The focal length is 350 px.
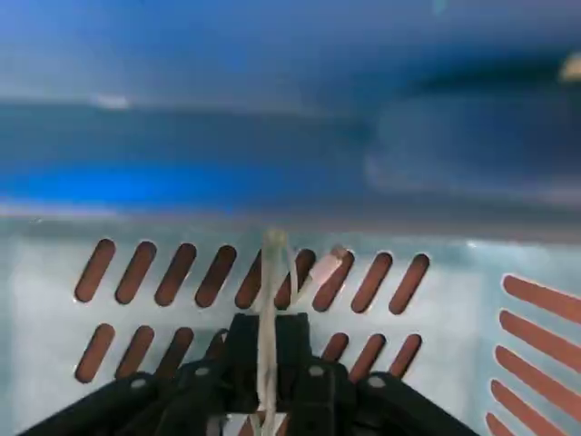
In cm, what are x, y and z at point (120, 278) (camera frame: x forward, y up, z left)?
(19.0, -3.1, 9.4)

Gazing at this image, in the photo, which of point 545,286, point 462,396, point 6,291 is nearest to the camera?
point 545,286

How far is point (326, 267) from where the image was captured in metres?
0.190

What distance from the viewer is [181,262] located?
192 mm

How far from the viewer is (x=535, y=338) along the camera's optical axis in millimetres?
162

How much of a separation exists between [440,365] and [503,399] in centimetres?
3.5

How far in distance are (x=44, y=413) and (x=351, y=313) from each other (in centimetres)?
18.1

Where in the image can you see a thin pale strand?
(269,301)

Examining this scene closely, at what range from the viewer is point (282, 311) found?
0.651ft

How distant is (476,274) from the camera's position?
199mm

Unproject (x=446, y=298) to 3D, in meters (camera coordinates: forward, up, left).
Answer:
(0.203, -0.044, -0.089)

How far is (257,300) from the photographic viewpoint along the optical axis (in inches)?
7.72

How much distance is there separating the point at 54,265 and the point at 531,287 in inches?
9.53

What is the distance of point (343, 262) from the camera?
19.8 cm

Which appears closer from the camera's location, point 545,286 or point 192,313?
point 545,286

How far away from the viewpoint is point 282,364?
0.112 metres

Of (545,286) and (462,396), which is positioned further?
(462,396)
